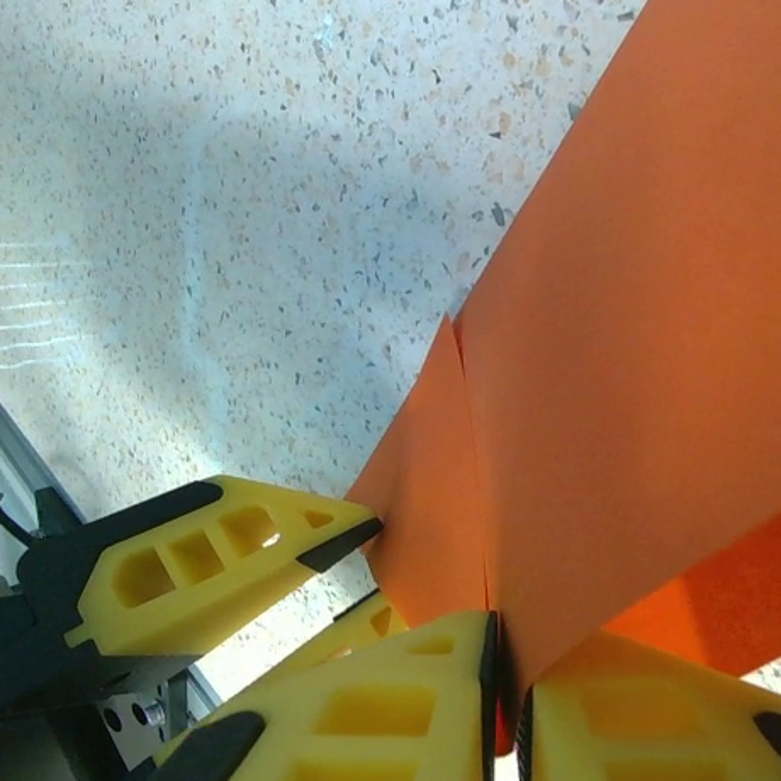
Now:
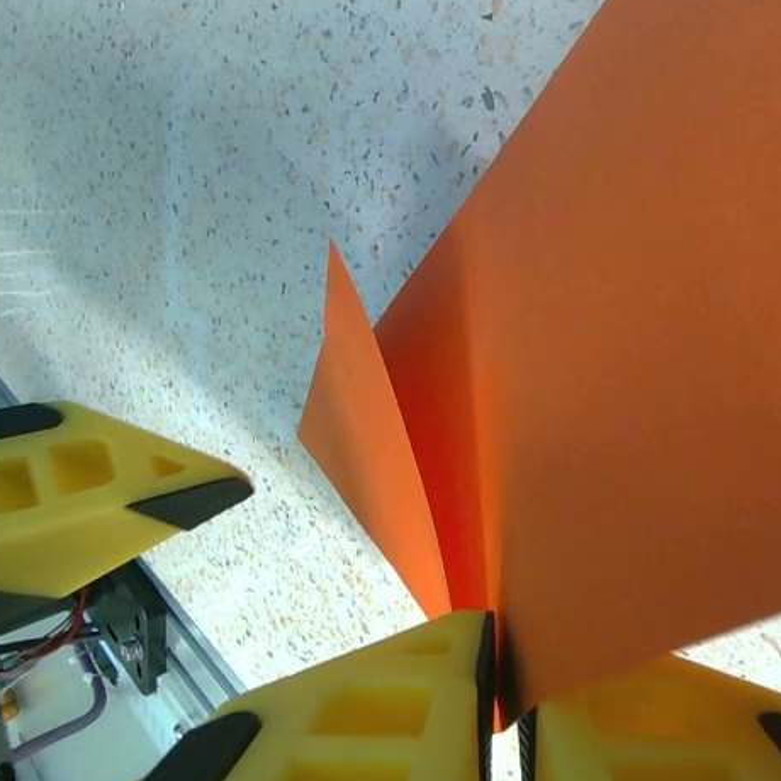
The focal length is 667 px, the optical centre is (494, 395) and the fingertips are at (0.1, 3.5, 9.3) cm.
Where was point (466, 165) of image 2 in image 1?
[475, 275]
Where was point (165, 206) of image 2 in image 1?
[180, 287]
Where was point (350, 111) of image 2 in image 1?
[360, 213]
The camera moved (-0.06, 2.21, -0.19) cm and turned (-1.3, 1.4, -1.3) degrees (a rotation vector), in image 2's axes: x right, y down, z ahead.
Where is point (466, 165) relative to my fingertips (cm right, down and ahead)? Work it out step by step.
Same point in image 1: (475, 275)
Lens distortion: small
Corrected for the turn = (475, 275) rotated by (1.3, -1.4, 1.3) degrees = (461, 259)
Disparity in y = 259 − 165 = 94 px
Pixels from centre = 259 − 395 = -136 px
Depth = (focal length × move down − pixels from centre × move ahead) ÷ disparity = (667 × 2.21 − (-136) × (-0.19)) ÷ 94 = (1474.07 − 25.84) ÷ 94 = 1448.23 ÷ 94 = 15.4 cm
Right of the camera = (x − centre x) × depth ÷ focal length = (466 − 494) × 15.4 ÷ 667 = -0.6 cm
Down from the camera = (y − centre y) × depth ÷ focal length = (165 − 395) × 15.4 ÷ 667 = -5.3 cm
From the fingertips = (right, down, depth) − fingertips = (-0.6, -5.3, 15.4) − (0.1, 3.5, 9.3) = (-0.7, -8.8, 6.1) cm
Between the fingers? no
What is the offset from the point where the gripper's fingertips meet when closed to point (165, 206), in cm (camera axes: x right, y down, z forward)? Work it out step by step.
Same point in image 1: (180, 287)
Lens distortion: small
Corrected for the turn = (180, 287) rotated by (1.3, -1.4, 1.3) degrees = (161, 263)
Disparity in y = 263 − 206 = 57 px
Pixels from centre = 263 − 395 = -132 px
Depth = (focal length × move down − pixels from centre × move ahead) ÷ disparity = (667 × 2.21 − (-132) × (-0.19)) ÷ 57 = (1474.07 − 25.08) ÷ 57 = 1448.99 ÷ 57 = 25.4 cm
Right of the camera ≈ -12.6 cm
Down from the camera ≈ -7.3 cm
From the fingertips = (right, down, depth) − fingertips = (-12.6, -7.3, 25.4) − (0.1, 3.5, 9.3) = (-12.7, -10.8, 16.1) cm
Between the fingers? no
